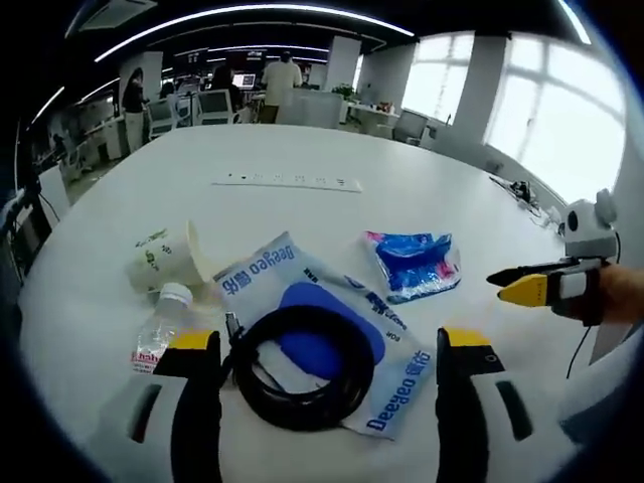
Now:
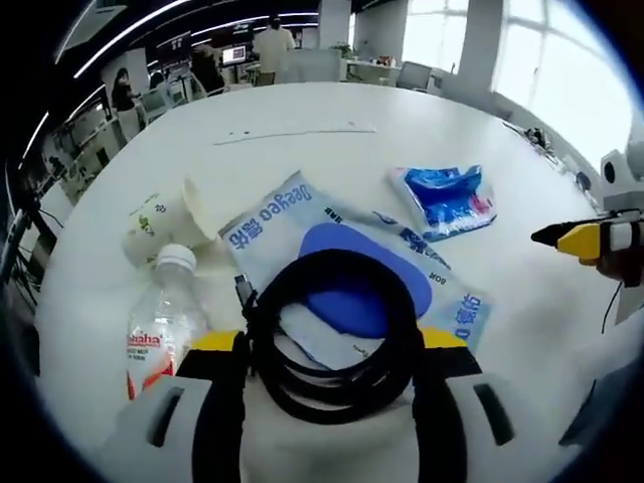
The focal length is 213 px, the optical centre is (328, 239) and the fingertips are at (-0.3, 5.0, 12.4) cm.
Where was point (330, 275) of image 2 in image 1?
[302, 326]
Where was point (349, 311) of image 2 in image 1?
[314, 356]
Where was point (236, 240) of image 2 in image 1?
[228, 287]
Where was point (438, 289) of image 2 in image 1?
[391, 345]
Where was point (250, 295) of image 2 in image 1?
[237, 330]
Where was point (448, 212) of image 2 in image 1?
[413, 278]
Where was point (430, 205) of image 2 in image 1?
[397, 271]
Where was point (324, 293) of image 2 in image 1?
[296, 338]
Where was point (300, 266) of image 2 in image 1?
[278, 315]
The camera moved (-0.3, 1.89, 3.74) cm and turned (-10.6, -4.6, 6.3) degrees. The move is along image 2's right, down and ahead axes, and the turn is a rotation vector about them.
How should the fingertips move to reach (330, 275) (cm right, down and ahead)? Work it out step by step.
Same point in image 1: (302, 326)
Lens distortion: small
Without the rotation = (302, 326) rotated by (10.6, 4.6, -6.3) degrees = (327, 284)
Shift in y = 284 - 275 = 9 px, too small to triangulate
Depth: about 14.9 cm
Right of the camera = (x - centre x) * depth / focal length = (330 - 328) * 14.9 / 213 = 0.1 cm
Down from the camera = (y - centre y) * depth / focal length = (275 - 239) * 14.9 / 213 = 2.5 cm
From the fingertips = (right, down, depth) - fingertips = (0.1, 2.5, 14.9) - (-0.3, 5.0, 12.4) = (0.4, -2.5, 2.5) cm
Would closing now pinch that exact spot? no
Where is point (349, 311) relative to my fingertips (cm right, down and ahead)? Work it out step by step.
Same point in image 1: (314, 356)
Lens distortion: too large to triangulate
Depth: about 13.5 cm
Right of the camera: about 1.4 cm
Down from the camera: about 4.8 cm
From the fingertips = (right, down, depth) - fingertips = (1.4, 4.8, 13.5) - (-0.3, 5.0, 12.4) = (1.7, -0.2, 1.1) cm
Would closing now pinch that exact spot? maybe
